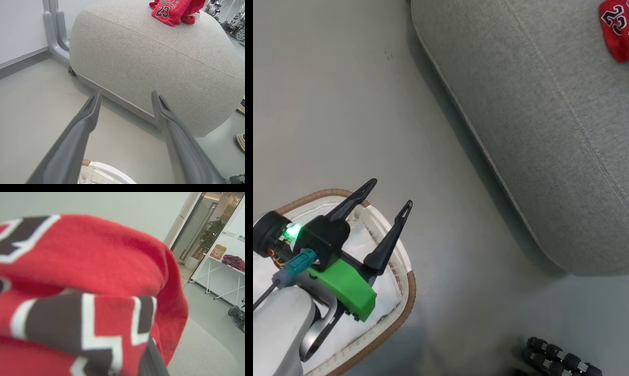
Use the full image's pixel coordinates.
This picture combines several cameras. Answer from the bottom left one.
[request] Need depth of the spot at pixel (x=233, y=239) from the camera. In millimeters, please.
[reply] It's 3198 mm away.
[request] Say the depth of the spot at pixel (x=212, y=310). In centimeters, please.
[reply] Its depth is about 259.4 cm.
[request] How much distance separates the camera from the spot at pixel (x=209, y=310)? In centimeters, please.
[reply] I'd say 255.9 cm.
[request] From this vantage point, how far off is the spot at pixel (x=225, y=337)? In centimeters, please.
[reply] The camera is 193.1 cm from the spot at pixel (x=225, y=337).
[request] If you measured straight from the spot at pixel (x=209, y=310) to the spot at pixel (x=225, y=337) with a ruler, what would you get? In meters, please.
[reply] It's about 0.682 m.
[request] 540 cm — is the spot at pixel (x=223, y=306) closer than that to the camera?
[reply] Yep
